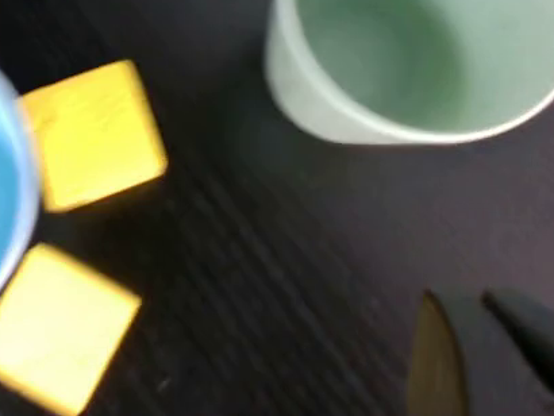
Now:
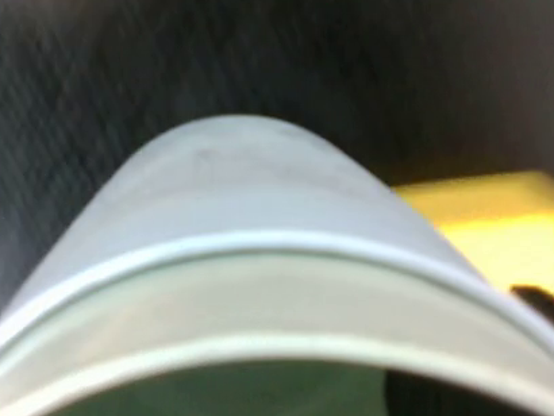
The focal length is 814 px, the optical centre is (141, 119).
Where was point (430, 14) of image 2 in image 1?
out of view
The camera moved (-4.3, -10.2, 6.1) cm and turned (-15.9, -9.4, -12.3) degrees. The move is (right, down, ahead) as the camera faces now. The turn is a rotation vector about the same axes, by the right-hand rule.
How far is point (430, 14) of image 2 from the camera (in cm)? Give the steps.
Same point in image 1: out of view, so can't triangulate
Depth: about 22.6 cm
